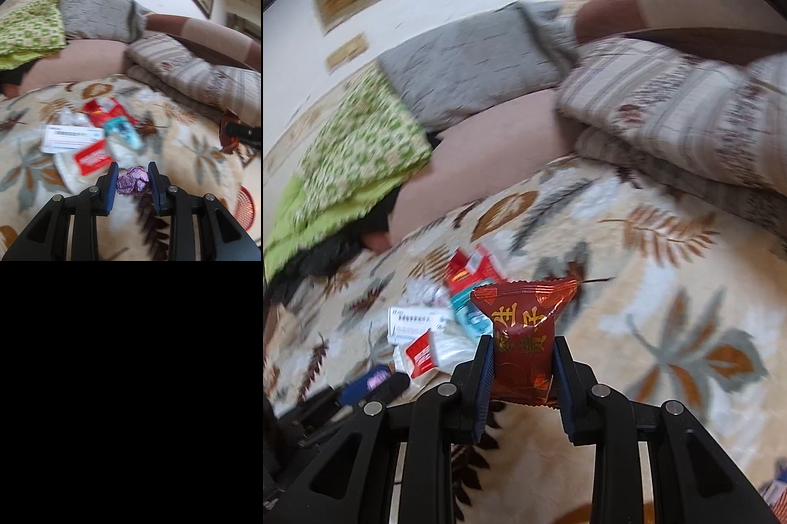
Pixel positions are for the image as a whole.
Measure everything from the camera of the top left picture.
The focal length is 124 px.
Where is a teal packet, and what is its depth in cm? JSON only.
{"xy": [123, 131], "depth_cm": 22.9}
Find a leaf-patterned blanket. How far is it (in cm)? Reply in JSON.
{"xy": [204, 166], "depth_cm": 24.2}
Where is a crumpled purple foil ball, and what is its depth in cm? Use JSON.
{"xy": [133, 183], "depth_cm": 9.8}
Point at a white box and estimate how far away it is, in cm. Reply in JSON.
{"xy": [70, 139], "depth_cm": 19.4}
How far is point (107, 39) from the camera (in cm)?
57.5
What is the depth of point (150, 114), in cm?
36.4
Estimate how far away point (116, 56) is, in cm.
56.9
